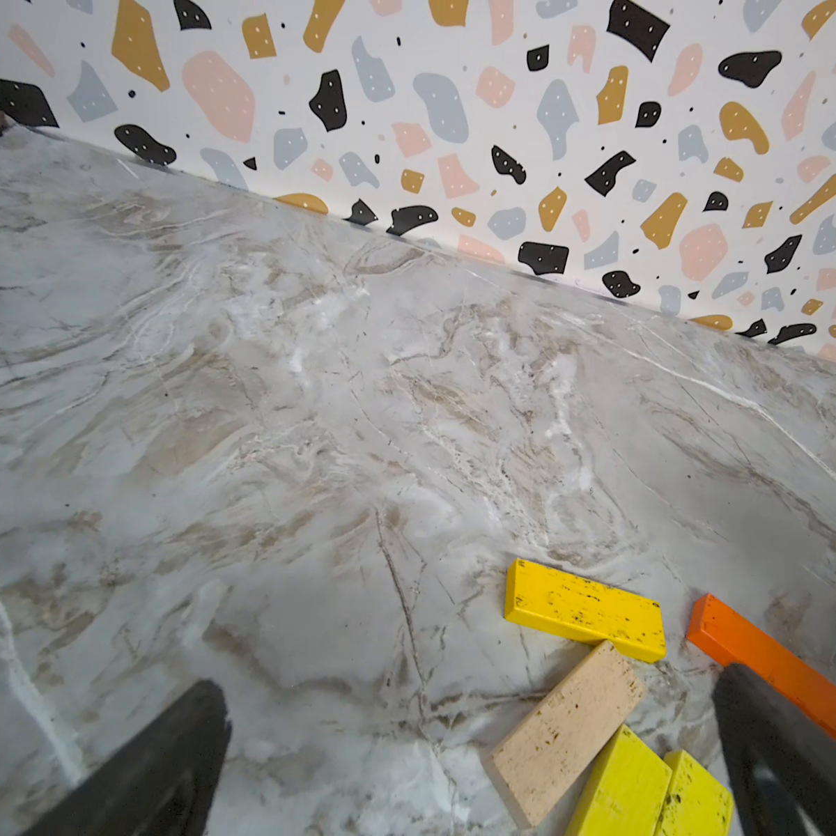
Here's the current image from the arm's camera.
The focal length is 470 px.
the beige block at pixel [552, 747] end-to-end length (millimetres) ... 90
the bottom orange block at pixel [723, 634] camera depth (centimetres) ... 27.3
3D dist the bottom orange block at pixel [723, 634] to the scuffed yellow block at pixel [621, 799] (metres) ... 0.113
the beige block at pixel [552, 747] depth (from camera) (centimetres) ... 21.1
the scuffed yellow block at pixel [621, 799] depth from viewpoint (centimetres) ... 20.9
